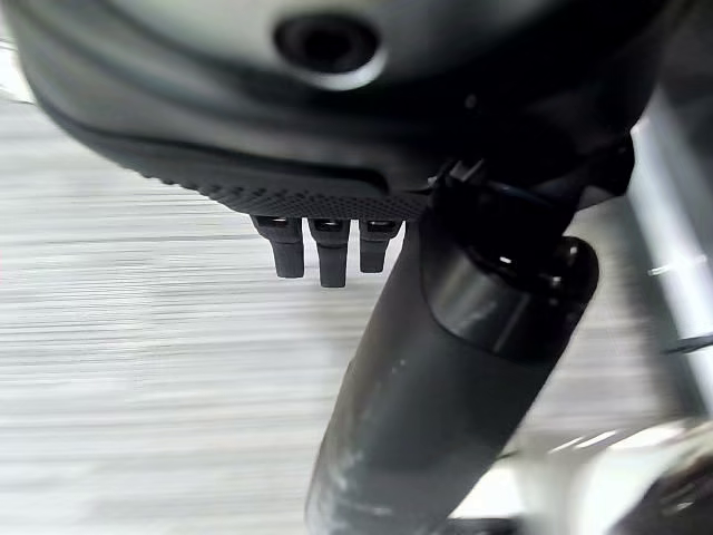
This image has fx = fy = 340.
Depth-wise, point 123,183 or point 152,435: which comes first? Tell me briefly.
Between point 152,435 and point 123,183, the nearer to the camera turns out to be point 152,435.
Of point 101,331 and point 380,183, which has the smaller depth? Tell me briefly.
Looking at point 101,331 and point 380,183, what sits nearer the lens is point 380,183.
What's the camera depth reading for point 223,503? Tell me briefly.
The depth of point 223,503 is 53.3 cm.
